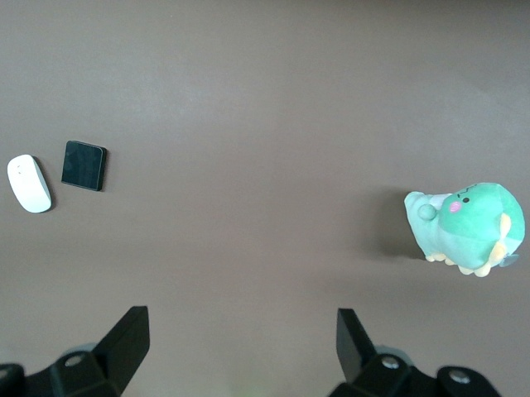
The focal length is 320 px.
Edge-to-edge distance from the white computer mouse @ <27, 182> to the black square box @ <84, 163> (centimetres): 3.0 centimetres
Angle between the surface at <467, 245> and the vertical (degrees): 41°
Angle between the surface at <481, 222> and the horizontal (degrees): 35°
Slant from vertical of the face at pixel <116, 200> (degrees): 90°
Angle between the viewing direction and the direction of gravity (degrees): 8°
